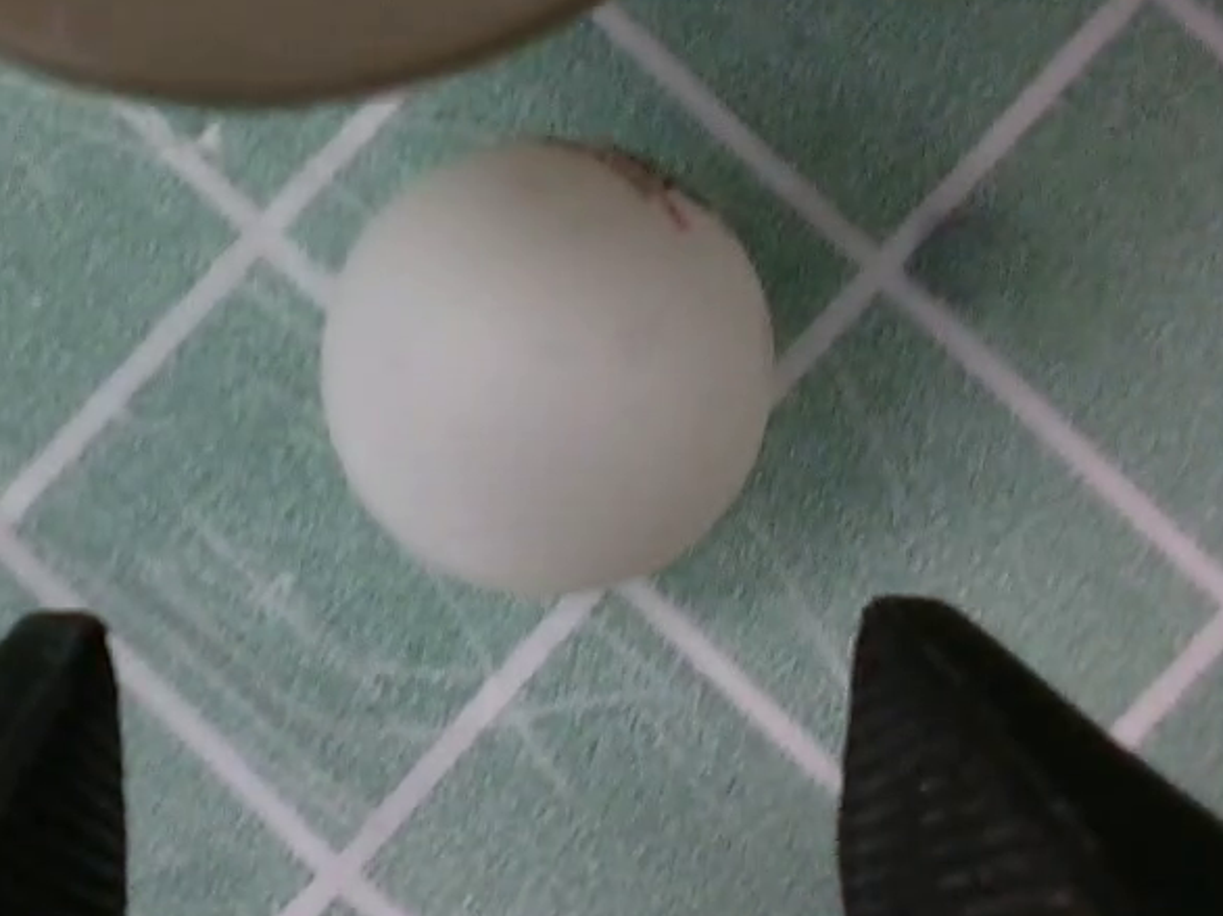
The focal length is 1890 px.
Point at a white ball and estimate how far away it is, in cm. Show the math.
Location: (552, 351)
Opposite edges: (325, 325), (767, 413)
Apparent size = √((767 - 325)² + (413 - 325)²) = 451 px
Physical size ≈ 3.8 cm
Distance = focal length · physical size / apparent size = 1890 · 3.8 / 451 = 15.9 cm
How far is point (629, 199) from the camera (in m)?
0.156
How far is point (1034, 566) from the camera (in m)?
0.185
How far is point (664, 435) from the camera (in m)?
0.151
